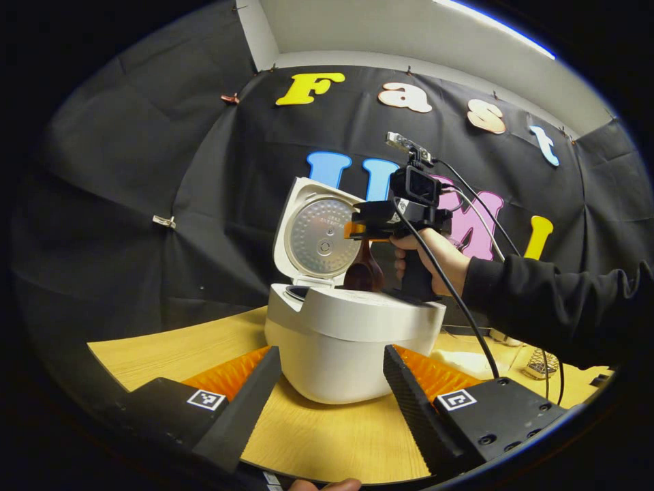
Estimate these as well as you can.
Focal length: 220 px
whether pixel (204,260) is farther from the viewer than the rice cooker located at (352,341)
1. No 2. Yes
2.
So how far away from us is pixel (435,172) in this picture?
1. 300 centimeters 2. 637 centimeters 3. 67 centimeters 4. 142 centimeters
3.
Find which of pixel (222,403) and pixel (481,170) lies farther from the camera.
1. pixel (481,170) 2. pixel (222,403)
1.
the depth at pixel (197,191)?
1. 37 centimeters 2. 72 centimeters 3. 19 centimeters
2.
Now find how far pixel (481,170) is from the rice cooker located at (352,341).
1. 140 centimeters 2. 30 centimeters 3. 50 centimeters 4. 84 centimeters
4.
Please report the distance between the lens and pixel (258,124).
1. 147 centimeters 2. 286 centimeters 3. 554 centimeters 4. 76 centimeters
4.
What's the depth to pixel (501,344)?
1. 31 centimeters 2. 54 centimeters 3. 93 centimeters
2.
